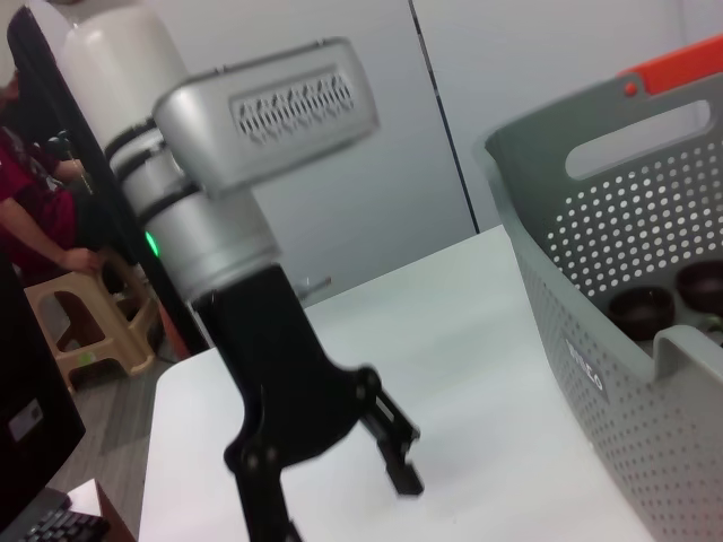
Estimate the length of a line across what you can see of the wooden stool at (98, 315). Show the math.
Actual span ≈ 40.6 cm
Edges: (79, 274), (123, 368)
Span in pixels = √((123 − 79)² + (368 − 274)²) = 104 px
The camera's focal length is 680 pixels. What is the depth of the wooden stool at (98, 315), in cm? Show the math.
Distance = focal length × actual span ÷ span in pixels = 680 × 40.6 ÷ 104 = 265.5 cm
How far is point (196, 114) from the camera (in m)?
0.305
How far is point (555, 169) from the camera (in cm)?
50.9
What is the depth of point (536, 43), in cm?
80.3
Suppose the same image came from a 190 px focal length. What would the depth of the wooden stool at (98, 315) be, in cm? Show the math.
Distance = focal length × actual span ÷ span in pixels = 190 × 40.6 ÷ 104 = 74.2 cm
